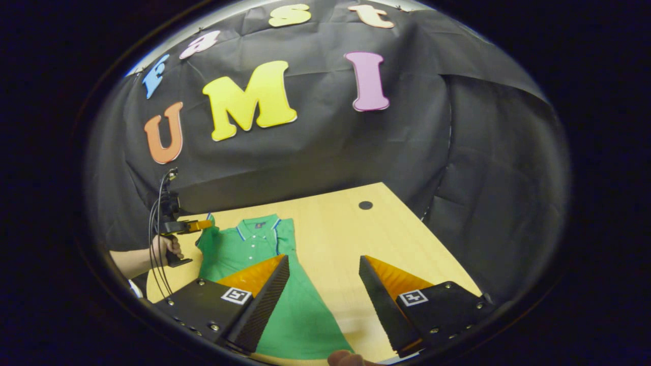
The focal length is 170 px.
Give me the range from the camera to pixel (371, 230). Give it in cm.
Around 47.1 centimetres
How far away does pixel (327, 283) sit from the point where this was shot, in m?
Around 0.327 metres
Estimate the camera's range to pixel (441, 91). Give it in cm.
Around 47.3 centimetres
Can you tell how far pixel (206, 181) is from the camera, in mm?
Around 570 millimetres
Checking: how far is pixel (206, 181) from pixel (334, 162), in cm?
Around 56.7 centimetres
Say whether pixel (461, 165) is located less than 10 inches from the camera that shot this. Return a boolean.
False
